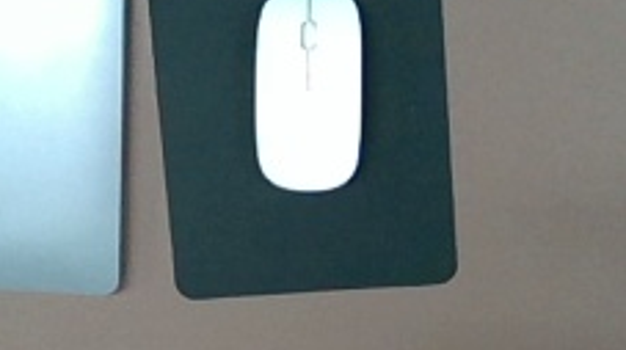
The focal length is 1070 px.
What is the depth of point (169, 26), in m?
0.607
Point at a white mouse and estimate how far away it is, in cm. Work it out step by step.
Pixel: (307, 28)
Edges: (255, 86), (359, 89)
Apparent size = √((359 − 255)² + (89 − 86)²) = 104 px
True size ≈ 5.8 cm
Distance from the camera = focal length × true size / apparent size = 1070 × 5.8 / 104 = 59.7 cm
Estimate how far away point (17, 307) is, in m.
0.642
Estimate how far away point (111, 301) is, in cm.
63.8
